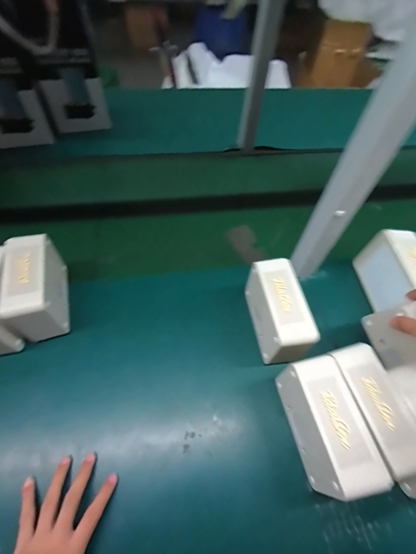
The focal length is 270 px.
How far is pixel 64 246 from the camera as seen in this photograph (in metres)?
0.540

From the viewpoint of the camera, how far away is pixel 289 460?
371 millimetres

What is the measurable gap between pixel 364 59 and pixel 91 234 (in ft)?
8.717

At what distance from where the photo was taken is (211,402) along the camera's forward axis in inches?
17.12

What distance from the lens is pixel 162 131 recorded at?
0.963 m

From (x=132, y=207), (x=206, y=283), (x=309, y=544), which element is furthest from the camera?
(x=132, y=207)

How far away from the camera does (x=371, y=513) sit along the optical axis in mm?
334

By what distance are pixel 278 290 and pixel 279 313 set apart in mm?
36

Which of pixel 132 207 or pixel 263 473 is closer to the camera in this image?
pixel 263 473

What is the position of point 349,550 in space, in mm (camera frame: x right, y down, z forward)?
(166, 321, 311)

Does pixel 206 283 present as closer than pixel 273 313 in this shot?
No

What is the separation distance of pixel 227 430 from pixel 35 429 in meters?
0.290

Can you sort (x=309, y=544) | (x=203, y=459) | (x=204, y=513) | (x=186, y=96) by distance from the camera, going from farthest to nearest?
(x=186, y=96), (x=203, y=459), (x=204, y=513), (x=309, y=544)

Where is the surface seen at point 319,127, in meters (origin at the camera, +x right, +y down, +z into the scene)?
(0.426, -0.572, 1.017)

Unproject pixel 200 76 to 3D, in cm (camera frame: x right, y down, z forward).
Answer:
(-4.4, -113.7, 149.9)

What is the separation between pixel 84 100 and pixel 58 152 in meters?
0.153

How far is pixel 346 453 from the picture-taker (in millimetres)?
279

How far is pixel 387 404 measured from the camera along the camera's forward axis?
30.7 cm

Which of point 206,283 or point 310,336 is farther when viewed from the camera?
point 206,283

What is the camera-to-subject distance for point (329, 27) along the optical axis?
6.314ft

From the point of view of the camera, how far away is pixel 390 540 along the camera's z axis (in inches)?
12.68

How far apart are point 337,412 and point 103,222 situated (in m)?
0.549

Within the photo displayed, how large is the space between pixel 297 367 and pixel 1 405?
0.426 m
